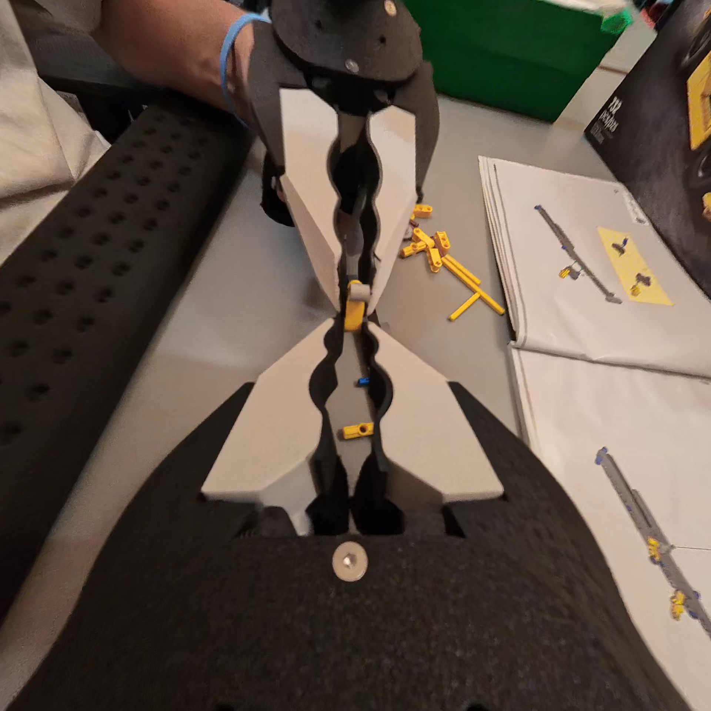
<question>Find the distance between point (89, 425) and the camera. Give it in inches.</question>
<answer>6.4 inches</answer>
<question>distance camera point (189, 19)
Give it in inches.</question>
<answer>9.5 inches</answer>
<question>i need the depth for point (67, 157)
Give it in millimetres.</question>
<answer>258 millimetres</answer>
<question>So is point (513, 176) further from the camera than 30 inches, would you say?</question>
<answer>Nope</answer>
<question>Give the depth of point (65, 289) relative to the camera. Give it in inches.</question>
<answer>7.3 inches</answer>
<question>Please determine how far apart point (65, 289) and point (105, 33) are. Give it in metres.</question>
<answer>0.257 metres</answer>
